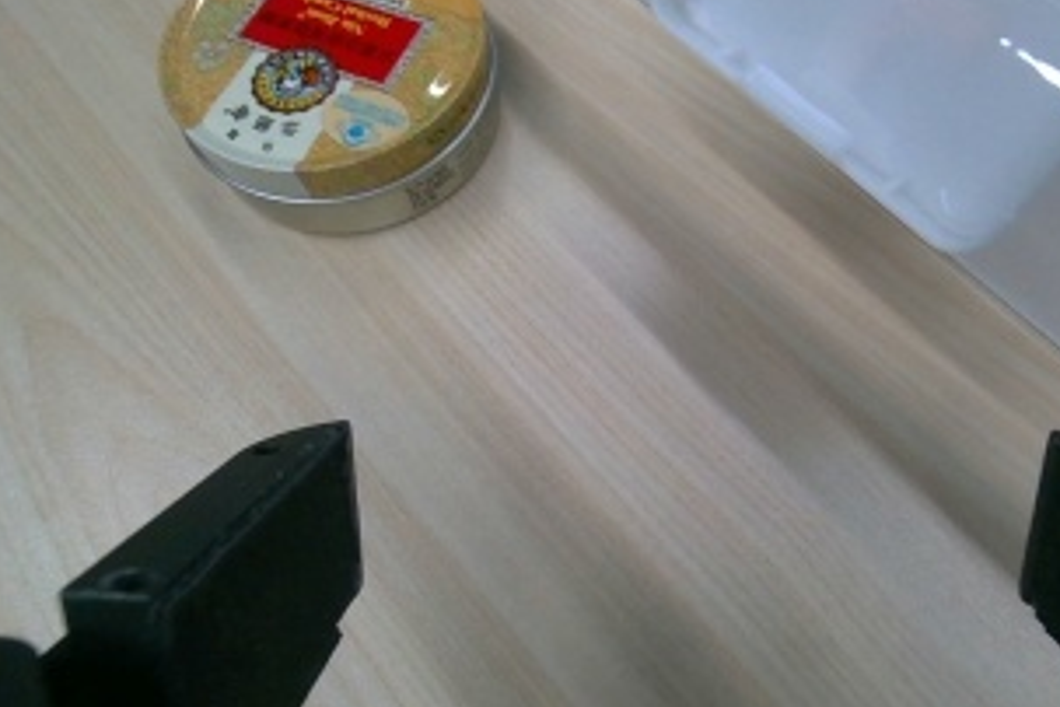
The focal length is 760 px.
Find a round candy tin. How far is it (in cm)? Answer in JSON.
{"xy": [330, 75], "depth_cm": 15.9}
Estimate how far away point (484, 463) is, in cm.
15.3
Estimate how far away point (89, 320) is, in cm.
16.5
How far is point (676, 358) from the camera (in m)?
0.160
